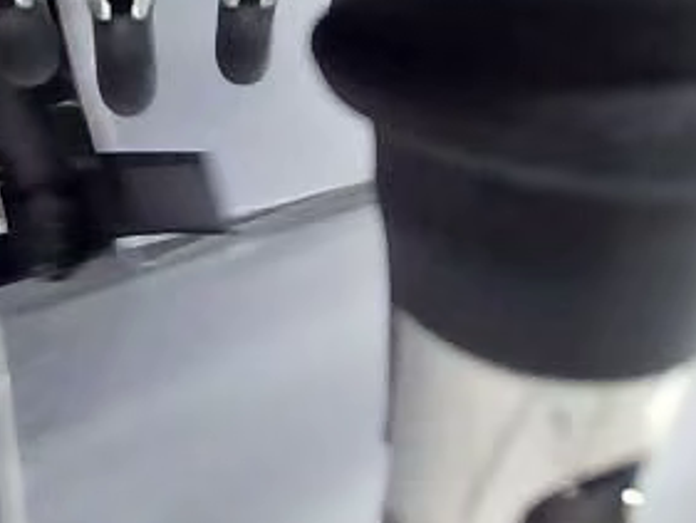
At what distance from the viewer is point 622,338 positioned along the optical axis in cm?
10.5

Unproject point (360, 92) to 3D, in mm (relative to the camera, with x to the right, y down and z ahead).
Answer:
(1, -15, 67)

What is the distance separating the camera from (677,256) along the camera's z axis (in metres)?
0.095

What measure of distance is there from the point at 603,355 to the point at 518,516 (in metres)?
0.042

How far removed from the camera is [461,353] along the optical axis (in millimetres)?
116

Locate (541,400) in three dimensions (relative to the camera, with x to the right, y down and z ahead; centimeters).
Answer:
(2.7, 1.9, 11.7)

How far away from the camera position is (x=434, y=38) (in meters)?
0.066

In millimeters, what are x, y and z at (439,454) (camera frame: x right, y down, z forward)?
(14, 32, 134)

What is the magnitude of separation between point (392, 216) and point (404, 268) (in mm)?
22

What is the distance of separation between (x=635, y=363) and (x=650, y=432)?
0.021 m

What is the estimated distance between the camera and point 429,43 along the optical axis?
6.6 centimetres

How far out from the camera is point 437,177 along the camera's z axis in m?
0.076

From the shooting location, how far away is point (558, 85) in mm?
66

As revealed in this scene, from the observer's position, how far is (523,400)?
11.8cm

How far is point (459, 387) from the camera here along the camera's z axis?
0.121 meters
